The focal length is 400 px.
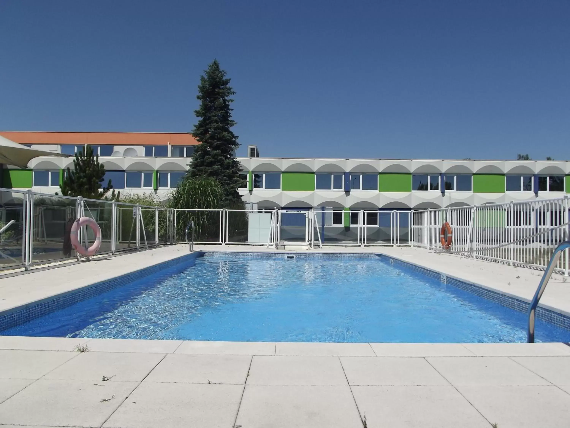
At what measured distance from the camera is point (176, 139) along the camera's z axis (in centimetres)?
3184

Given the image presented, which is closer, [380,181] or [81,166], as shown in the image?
[81,166]

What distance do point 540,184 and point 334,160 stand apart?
13326 millimetres

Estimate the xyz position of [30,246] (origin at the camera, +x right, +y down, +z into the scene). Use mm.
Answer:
(-4832, 608, 7504)

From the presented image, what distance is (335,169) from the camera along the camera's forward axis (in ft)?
80.2

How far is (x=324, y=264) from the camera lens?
1209 centimetres

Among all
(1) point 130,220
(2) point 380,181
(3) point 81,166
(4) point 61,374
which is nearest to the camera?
(4) point 61,374

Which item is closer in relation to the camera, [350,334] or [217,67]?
[350,334]

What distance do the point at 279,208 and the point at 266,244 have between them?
857 cm

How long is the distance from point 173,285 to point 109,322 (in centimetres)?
297

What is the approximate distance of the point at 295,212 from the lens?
15148 mm

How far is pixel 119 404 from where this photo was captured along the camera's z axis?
225cm

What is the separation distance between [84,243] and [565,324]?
9817 millimetres

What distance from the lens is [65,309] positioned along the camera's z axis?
5309 mm

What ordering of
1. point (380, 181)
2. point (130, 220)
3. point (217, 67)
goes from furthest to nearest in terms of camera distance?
point (380, 181)
point (217, 67)
point (130, 220)

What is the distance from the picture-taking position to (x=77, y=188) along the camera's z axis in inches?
627

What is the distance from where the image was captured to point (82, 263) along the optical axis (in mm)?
8945

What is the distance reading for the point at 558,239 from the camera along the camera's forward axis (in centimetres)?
772

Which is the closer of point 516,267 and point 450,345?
point 450,345

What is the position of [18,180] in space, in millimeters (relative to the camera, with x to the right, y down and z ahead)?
(-16844, -2108, 24984)

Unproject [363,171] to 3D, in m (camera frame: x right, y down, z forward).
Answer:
(4.85, -2.65, 24.48)

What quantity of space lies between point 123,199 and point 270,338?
1695 centimetres

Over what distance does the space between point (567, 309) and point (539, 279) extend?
271 cm
